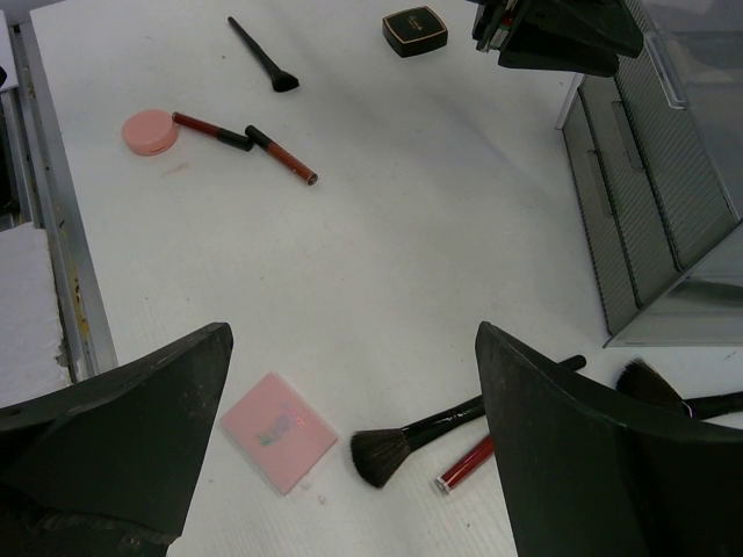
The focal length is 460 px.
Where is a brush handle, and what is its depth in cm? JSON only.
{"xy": [708, 406], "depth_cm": 32.6}
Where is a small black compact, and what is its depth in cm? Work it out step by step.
Pixel: (416, 31)
Edges: (388, 40), (442, 22)
Span in pixels = √((442 − 388)² + (40 − 22)²) = 57 px
Actual span ≈ 6.9 cm
Distance = focal length × actual span / span in pixels = 460 × 6.9 / 57 = 55.7 cm
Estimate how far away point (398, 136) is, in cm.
48.6
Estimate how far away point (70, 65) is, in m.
0.57
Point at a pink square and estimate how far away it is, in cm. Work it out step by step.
Pixel: (282, 434)
Edges: (245, 396), (311, 466)
Span in pixels = √((311 − 245)² + (466 − 396)²) = 96 px
Actual span ≈ 7.4 cm
Distance = focal length × actual span / span in pixels = 460 × 7.4 / 96 = 35.5 cm
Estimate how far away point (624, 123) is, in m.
0.34
